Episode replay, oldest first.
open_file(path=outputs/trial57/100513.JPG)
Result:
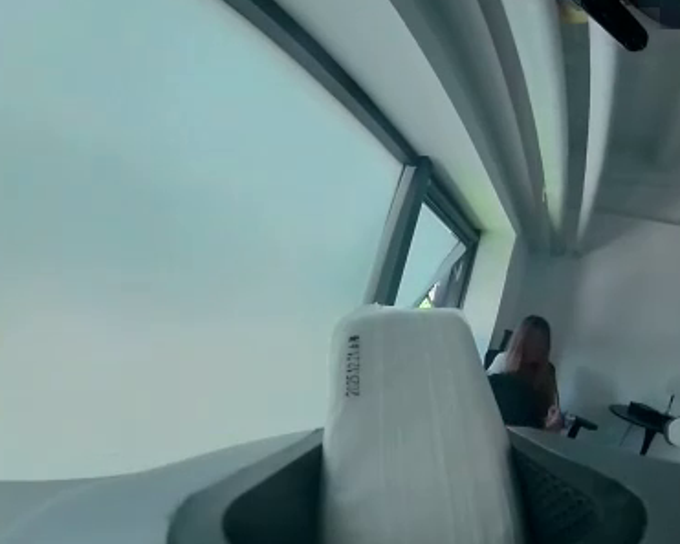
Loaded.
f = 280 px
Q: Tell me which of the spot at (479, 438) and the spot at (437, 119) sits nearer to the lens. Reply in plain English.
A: Between the spot at (479, 438) and the spot at (437, 119), the one closer to the camera is the spot at (479, 438).
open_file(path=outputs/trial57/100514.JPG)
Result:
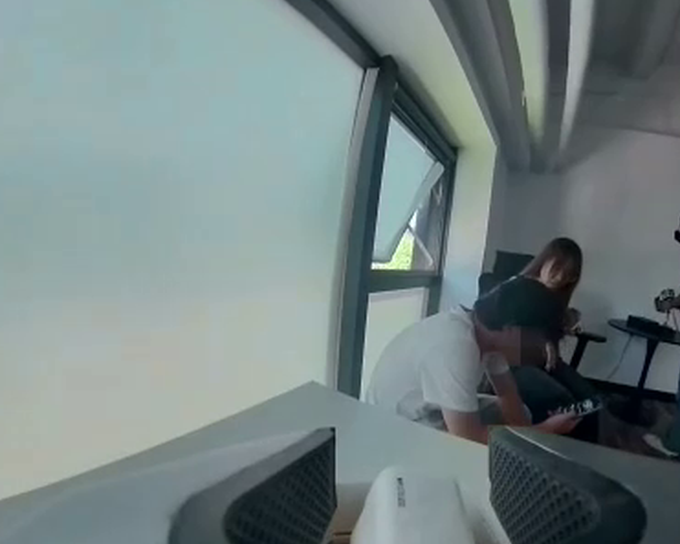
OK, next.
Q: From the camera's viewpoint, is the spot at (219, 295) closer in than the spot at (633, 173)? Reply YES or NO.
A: YES
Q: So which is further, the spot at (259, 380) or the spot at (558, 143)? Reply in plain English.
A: Between the spot at (259, 380) and the spot at (558, 143), the object deeper in the scene is the spot at (558, 143).
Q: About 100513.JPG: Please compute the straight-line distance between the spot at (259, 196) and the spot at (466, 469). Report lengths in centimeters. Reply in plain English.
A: Straight-line distance, the spot at (259, 196) to the spot at (466, 469): 82.6 centimeters.
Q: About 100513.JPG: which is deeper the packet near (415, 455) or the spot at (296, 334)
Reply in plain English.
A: Between the packet near (415, 455) and the spot at (296, 334), the one lying at greater depth is the spot at (296, 334).
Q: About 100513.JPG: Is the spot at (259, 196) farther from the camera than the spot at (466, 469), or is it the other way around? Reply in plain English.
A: Of the spot at (259, 196) and the spot at (466, 469), the more distant from the viewpoint is the spot at (259, 196).
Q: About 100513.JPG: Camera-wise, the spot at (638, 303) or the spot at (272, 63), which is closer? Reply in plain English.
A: Comparing the spot at (638, 303) and the spot at (272, 63), the smaller distance from the camera belongs to the spot at (272, 63).
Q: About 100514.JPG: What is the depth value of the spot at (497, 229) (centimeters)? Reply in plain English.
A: The estimated depth of the spot at (497, 229) from the camera is 184.4 centimeters.
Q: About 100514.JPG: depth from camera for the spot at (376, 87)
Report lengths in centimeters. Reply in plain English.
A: The range from the camera to the spot at (376, 87) is 96.2 centimeters.
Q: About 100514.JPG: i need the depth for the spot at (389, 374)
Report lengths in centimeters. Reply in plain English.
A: The spot at (389, 374) is at a depth of 81.5 centimeters.
